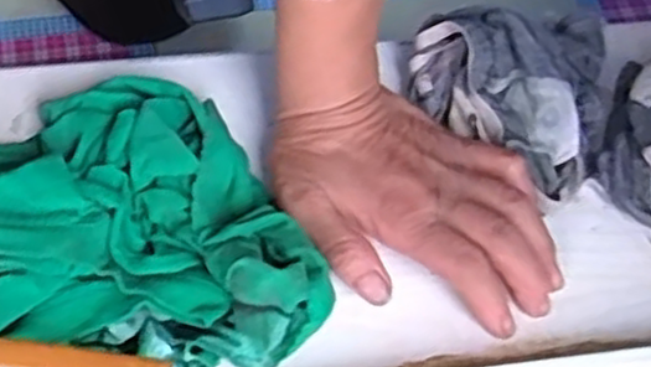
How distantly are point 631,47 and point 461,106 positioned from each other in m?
0.137

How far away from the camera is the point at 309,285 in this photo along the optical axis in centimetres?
39.3

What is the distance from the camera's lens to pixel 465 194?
431mm

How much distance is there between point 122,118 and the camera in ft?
1.459

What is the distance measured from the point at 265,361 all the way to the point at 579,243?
17.2 cm

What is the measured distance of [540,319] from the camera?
440 mm

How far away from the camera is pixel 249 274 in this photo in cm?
39.0

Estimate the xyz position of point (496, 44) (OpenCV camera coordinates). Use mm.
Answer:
(90, -74, 472)

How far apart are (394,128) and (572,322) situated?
128 mm

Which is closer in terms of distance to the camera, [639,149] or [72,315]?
[72,315]

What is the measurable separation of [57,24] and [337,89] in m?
0.332

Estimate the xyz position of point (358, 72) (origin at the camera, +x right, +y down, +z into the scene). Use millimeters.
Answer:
(16, -55, 438)

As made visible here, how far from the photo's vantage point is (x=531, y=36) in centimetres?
46.9

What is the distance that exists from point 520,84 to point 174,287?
8.13 inches

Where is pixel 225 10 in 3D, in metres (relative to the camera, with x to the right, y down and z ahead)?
(-0.045, -0.077, 0.393)

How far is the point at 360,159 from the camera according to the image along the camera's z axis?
43.5 cm

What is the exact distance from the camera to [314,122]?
1.441 feet

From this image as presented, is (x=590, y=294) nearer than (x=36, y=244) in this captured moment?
No

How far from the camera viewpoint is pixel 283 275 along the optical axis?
0.389 meters

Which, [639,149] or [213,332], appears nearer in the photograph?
[213,332]

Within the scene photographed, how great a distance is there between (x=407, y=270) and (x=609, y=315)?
0.331ft
